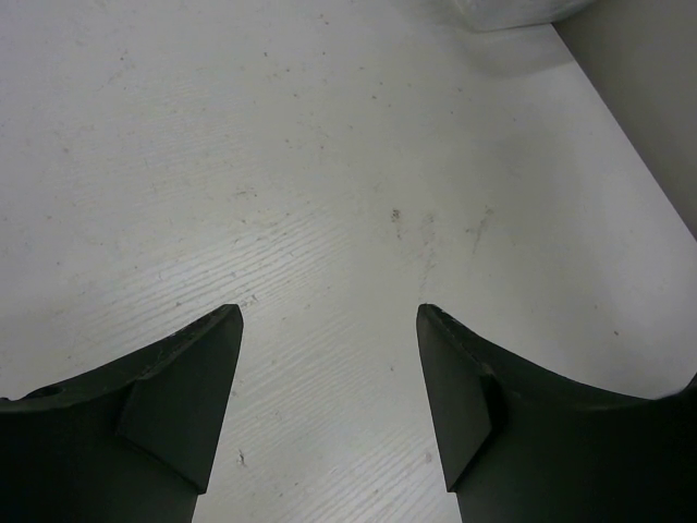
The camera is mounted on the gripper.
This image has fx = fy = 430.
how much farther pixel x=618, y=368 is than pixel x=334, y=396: 11.3 cm
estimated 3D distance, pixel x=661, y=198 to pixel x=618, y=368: 24.9 cm
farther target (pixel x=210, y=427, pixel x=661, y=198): pixel x=661, y=198
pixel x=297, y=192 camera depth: 29.9 cm
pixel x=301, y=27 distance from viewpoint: 35.1 cm
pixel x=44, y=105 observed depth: 24.8 cm
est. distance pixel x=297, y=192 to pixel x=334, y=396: 14.0 cm
